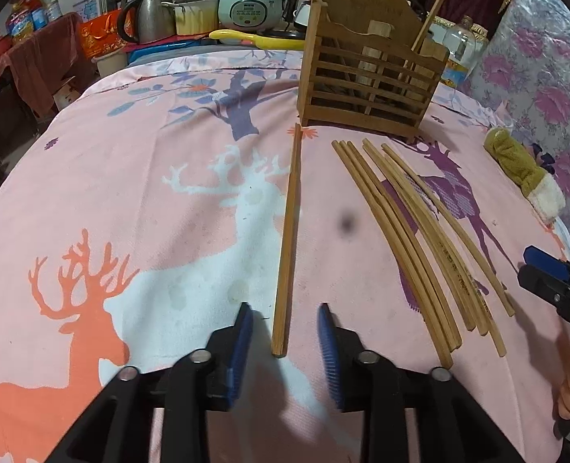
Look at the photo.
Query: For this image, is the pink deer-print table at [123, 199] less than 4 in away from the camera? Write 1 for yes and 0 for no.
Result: 0
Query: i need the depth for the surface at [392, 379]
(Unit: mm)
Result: 61 mm
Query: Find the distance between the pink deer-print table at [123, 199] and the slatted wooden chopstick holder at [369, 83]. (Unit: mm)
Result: 250 mm
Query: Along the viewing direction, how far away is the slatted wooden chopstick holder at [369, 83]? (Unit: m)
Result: 0.211 m
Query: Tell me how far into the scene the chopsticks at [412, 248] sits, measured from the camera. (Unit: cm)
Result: 16.0 cm
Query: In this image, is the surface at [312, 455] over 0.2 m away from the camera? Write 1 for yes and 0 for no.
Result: 0
